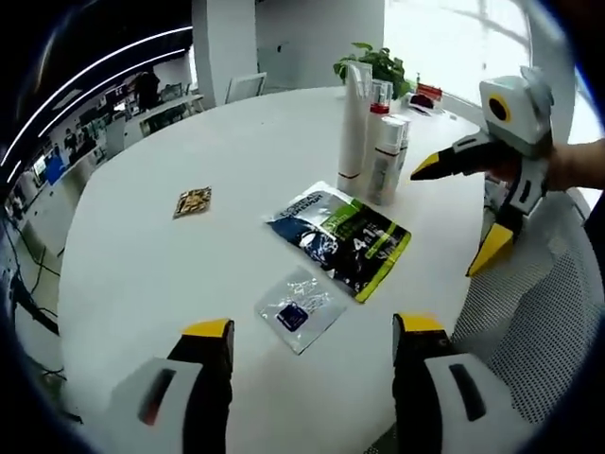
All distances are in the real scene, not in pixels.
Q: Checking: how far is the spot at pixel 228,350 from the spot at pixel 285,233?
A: approximately 6.6 inches
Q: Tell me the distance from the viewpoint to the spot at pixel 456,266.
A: approximately 7.9 inches
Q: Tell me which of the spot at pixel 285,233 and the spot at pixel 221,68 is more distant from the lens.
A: the spot at pixel 221,68
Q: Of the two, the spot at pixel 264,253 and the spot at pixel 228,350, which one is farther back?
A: the spot at pixel 264,253
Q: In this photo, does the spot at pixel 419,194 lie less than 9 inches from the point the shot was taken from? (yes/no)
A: no
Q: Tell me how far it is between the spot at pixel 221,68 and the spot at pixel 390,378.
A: approximately 120.0 inches
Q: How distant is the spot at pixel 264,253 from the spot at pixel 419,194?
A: approximately 10.5 inches
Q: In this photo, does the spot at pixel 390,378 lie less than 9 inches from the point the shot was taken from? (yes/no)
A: yes
